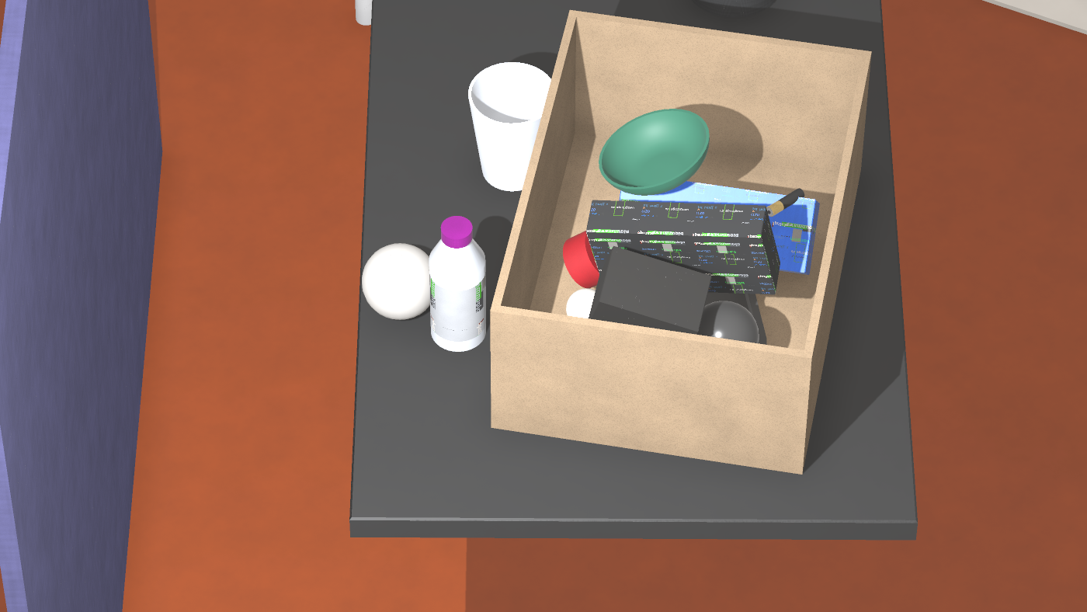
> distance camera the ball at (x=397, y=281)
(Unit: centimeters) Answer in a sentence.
Its depth is about 400cm.
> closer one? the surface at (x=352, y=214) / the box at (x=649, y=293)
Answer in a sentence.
I'd say the box at (x=649, y=293).
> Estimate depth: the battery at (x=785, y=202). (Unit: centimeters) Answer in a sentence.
I'd estimate 400cm.
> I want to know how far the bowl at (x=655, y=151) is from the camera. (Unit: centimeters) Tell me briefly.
About 405cm from the camera.
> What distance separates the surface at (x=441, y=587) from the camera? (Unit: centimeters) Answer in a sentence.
I'd say 490cm.
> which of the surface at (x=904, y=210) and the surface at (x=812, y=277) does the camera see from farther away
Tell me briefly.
The surface at (x=904, y=210), by depth.
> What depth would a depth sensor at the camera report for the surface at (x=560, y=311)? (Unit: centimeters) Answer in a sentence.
The surface at (x=560, y=311) sits about 405cm away.
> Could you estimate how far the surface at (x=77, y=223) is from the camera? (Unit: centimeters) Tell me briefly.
Around 439cm.
